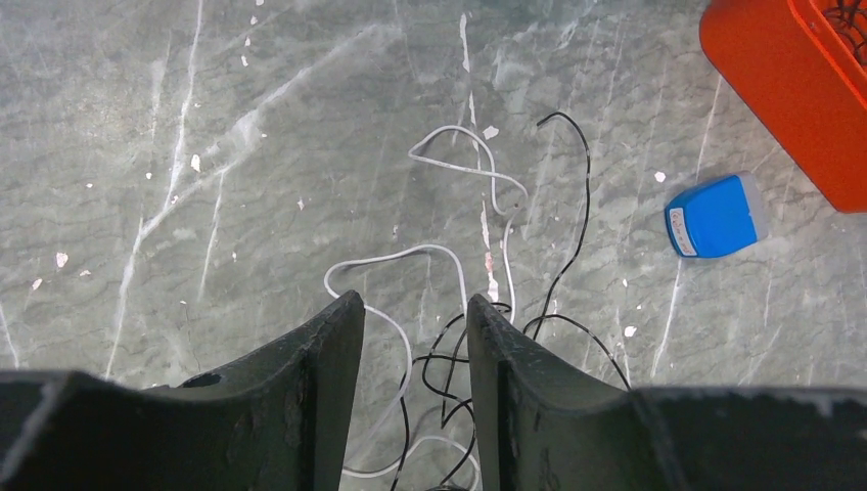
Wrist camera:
measured fingertip distance to the orange tray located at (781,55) ... 25.8 cm.
the small blue block L/R of the jaws ... Right.
lens-to-small blue block distance ... 25.1 cm.
